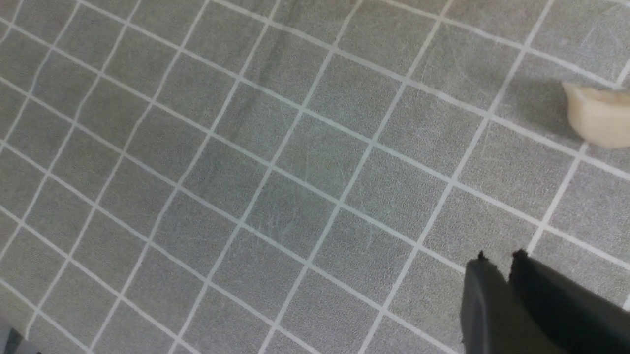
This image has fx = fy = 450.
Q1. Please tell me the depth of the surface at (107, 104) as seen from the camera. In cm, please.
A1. 30.8 cm

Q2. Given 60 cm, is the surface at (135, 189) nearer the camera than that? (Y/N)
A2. Y

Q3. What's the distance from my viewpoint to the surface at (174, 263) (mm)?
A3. 278 mm

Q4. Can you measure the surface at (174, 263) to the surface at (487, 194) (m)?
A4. 0.189 m

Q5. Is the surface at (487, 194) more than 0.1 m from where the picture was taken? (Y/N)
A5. Y

